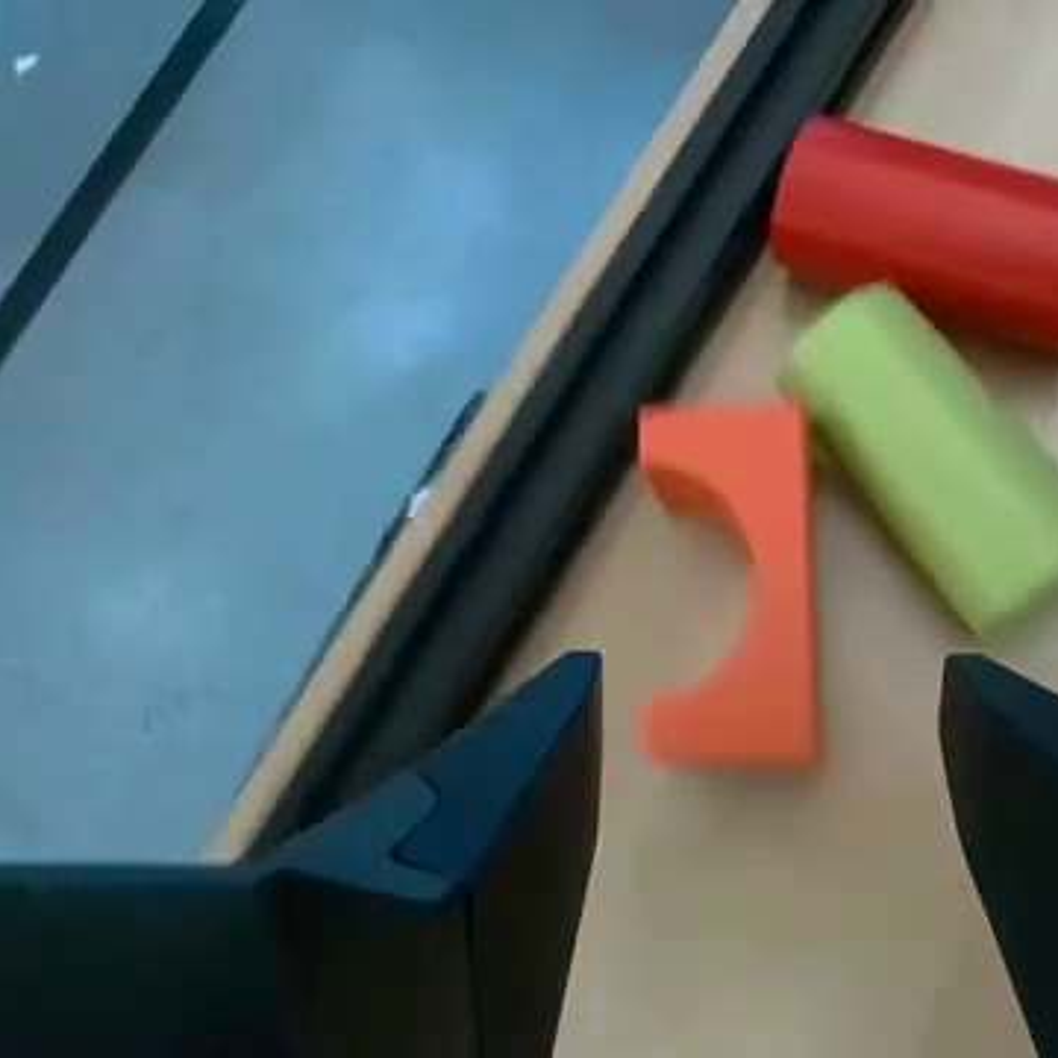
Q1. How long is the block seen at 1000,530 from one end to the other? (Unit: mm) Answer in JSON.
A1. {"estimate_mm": 59}

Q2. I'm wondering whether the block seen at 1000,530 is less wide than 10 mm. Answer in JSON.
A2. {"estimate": false}

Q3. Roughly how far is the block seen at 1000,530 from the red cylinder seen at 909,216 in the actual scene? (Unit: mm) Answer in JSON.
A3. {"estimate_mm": 59}

